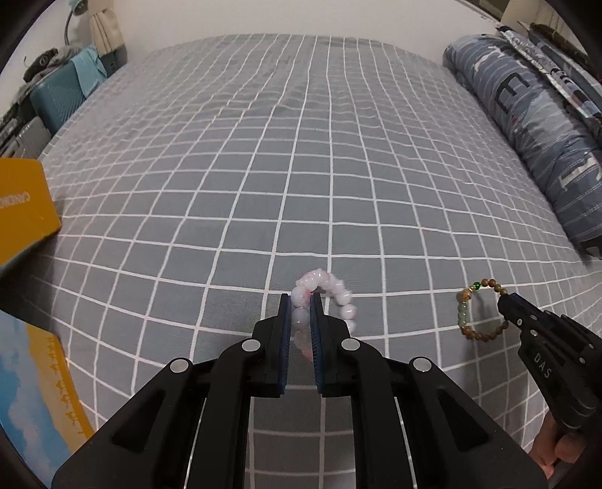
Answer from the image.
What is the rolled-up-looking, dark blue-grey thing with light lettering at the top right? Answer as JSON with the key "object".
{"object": "pillow or folded bedding"}

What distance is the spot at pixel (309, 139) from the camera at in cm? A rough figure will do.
31 centimeters

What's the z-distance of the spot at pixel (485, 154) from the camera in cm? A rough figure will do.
36 centimeters

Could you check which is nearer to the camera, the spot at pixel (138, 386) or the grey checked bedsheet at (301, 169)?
The spot at pixel (138, 386)

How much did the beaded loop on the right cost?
Can't tell from the photo.

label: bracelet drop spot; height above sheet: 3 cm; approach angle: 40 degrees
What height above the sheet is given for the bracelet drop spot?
3 cm

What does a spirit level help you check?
Whether a surface is level

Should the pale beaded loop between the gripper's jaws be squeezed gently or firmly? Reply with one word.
Gently

